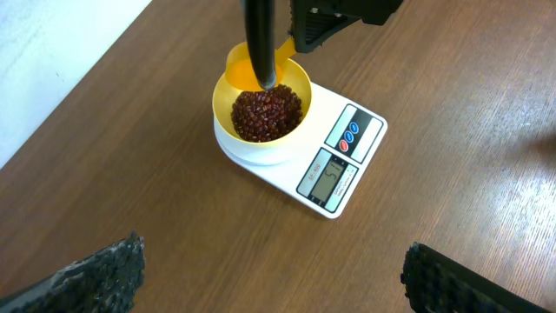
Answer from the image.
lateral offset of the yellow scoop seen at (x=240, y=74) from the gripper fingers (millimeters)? Left by 42 millimeters.
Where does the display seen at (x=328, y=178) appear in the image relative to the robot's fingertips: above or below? Above.
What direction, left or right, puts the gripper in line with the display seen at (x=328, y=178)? Right.
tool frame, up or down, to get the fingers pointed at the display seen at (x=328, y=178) Down.
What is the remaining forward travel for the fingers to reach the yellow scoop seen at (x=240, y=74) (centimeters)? ~24.3 centimeters.
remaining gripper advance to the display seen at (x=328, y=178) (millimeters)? ~239 millimeters.
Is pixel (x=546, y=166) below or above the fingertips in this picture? Above.
